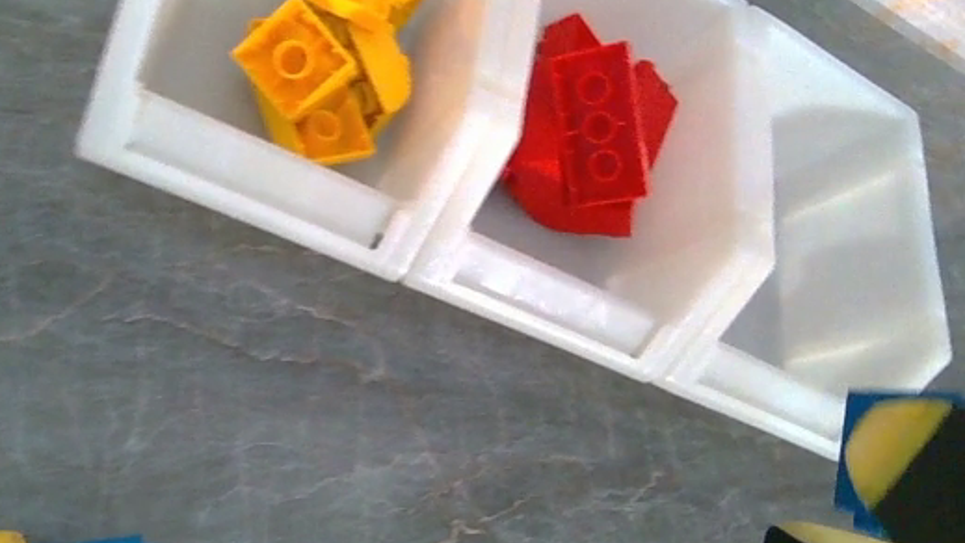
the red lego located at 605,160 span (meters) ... 0.064
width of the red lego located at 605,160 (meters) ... 0.030
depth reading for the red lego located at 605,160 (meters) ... 0.307
